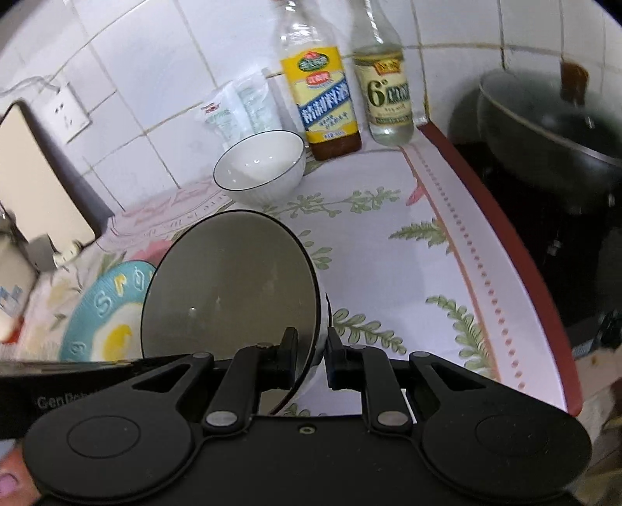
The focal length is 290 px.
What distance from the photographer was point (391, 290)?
0.811ft

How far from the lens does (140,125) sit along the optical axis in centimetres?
38.0

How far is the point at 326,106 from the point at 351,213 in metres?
0.151

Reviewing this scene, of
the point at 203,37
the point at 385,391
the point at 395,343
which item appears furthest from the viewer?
the point at 203,37

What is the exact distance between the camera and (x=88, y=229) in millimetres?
466

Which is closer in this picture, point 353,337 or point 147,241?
point 353,337

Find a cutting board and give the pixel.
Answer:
(38, 175)

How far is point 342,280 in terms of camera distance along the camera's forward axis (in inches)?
10.57

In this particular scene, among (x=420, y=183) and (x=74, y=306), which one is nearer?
(x=420, y=183)

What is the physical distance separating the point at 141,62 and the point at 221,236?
0.375 meters

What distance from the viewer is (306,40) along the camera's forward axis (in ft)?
0.879

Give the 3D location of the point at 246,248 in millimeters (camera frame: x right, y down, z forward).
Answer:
(-33, -11, 156)

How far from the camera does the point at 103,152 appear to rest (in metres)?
0.403

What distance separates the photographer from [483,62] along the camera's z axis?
30.5 centimetres

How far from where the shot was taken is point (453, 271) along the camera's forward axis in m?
0.239

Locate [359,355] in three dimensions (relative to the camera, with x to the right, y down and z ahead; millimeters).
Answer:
(19, 30, 97)

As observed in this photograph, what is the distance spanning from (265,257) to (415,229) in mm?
187

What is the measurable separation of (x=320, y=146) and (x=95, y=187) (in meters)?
0.460
